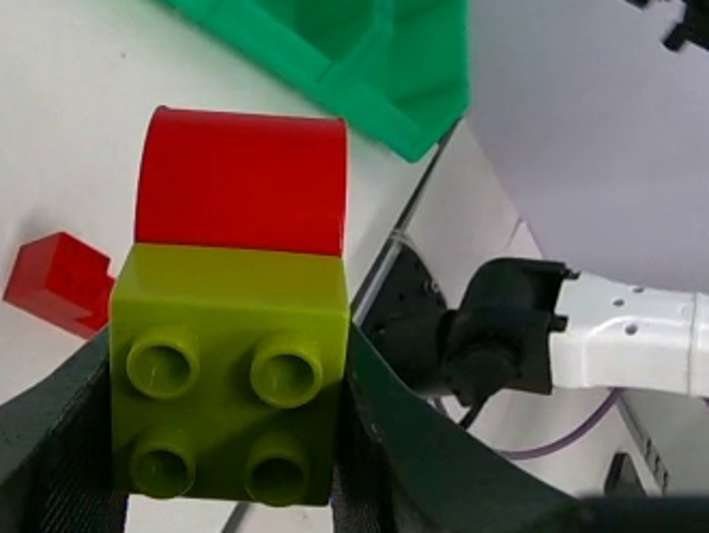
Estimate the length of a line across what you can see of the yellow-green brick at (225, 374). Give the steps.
True size: about 3.2 cm
Edges: (109, 368), (341, 381)
Size in the image = sqrt((341 - 109)^2 + (381 - 368)^2) = 232 px
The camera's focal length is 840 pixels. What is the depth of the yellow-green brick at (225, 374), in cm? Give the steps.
Depth = focal length * true size / size in the image = 840 * 3.2 / 232 = 11.6 cm
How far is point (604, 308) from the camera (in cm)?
52.3
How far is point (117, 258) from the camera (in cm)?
47.8
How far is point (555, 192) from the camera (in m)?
0.835
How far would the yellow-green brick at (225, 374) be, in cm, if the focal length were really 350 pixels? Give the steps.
Depth = focal length * true size / size in the image = 350 * 3.2 / 232 = 4.8 cm
